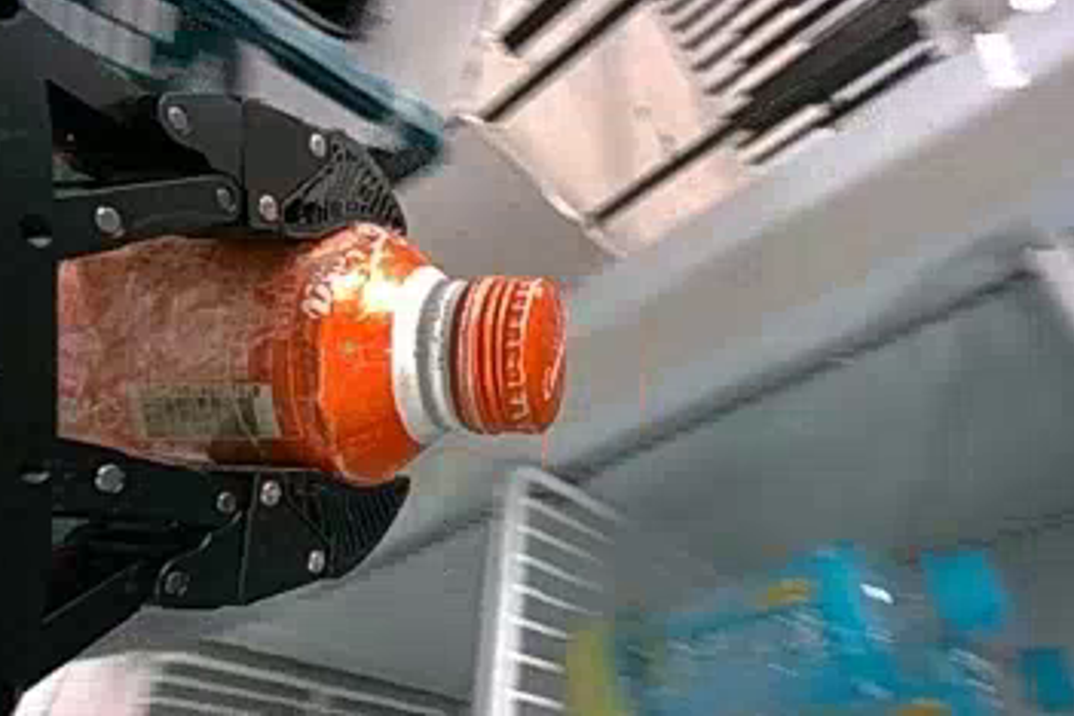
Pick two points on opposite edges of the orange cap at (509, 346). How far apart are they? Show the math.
Real size ≈ 3.3 cm
Edges: (509, 279), (509, 429)
Size in the image = 429 - 279 = 150 px
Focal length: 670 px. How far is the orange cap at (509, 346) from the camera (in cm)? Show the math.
Distance = focal length × real size / size in the image = 670 × 3.3 / 150 = 14.7 cm
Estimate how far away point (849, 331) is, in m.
0.327
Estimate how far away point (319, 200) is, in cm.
15.0
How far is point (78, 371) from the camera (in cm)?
14.9
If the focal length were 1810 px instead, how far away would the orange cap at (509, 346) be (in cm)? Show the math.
Distance = focal length × real size / size in the image = 1810 × 3.3 / 150 = 39.8 cm
